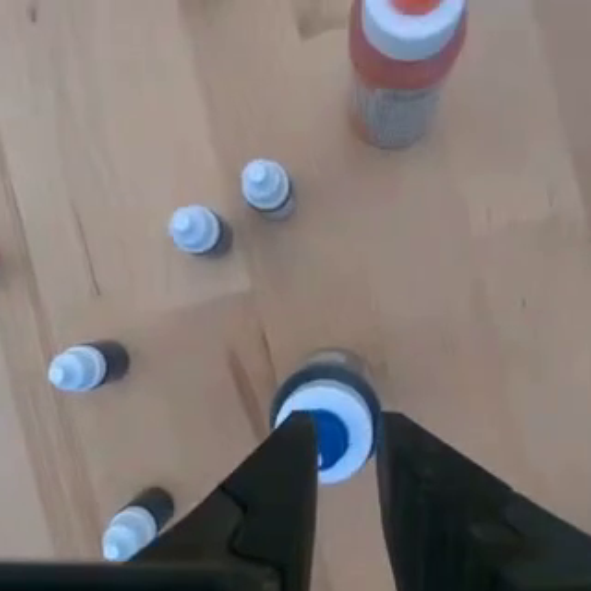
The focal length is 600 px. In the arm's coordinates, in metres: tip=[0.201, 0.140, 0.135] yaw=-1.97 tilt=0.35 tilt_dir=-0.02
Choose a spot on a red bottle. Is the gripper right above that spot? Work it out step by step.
Red bottle: at (403, 54)
Going straight down, the gripper lands at: (354, 406)
Error right in the picture ≈ 0.013 m
Error up in the picture ≈ 0.093 m
Picture right, in the arm's axes = (cos(yaw), sin(yaw)) = (cos(-1.97), sin(-1.97)) = (-0.389, -0.921)
Picture up, in the arm's axes = (-sin(yaw), cos(yaw)) = (0.921, -0.389)
Move = error right * picture right + error up * picture up = 0.013 * (-0.389, -0.921) + 0.093 * (0.921, -0.389) = (0.081, -0.048) m
New position = tip + move = (0.201, 0.140) + (0.081, -0.048) = (0.282, 0.092) m
Length of the move = sqrt(0.081^2 + (-0.048)^2) = 0.094 m
Lined up (within 0.02 m)? 0.094 >= 0.02, so no
